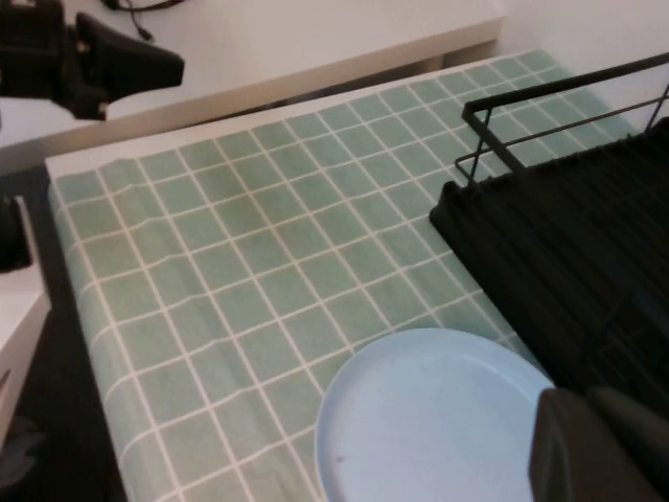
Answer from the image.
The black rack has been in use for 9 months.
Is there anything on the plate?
No, the part of the plate in view is empty.
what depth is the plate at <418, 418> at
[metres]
0.458
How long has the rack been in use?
The rack has been in use for 9 months.
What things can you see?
I can see a light blue plate, a black rack, a green checked cloth, white surfaces, a black cable and dark gripper parts.
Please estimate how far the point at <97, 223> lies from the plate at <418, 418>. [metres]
0.321
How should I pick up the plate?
Grip it gently by the rim and keep it level as you lift.
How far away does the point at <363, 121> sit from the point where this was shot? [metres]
0.668
